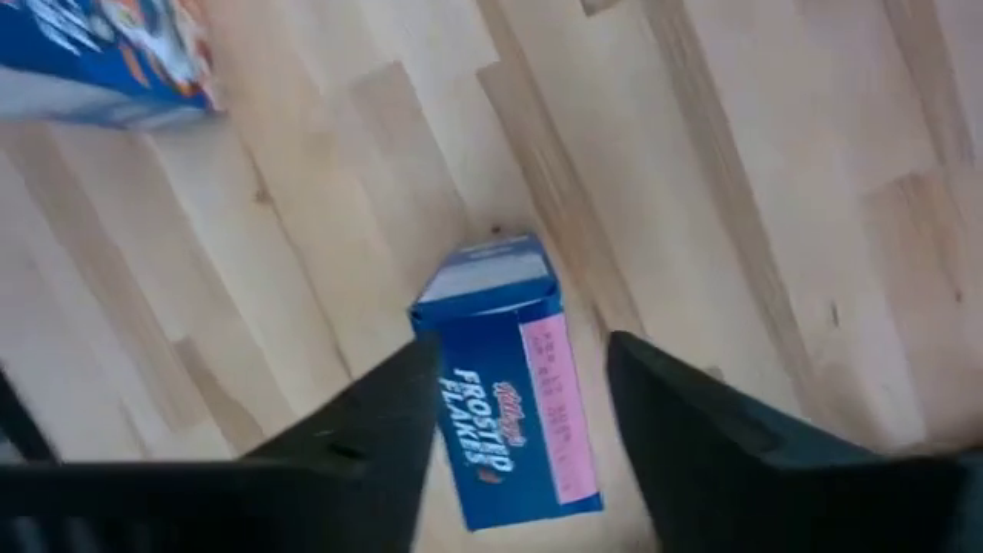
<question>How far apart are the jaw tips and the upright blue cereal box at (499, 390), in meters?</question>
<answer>0.030 m</answer>
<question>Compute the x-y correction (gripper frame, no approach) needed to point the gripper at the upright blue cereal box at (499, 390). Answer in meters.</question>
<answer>0.008 m to the left, then 0.021 m down</answer>
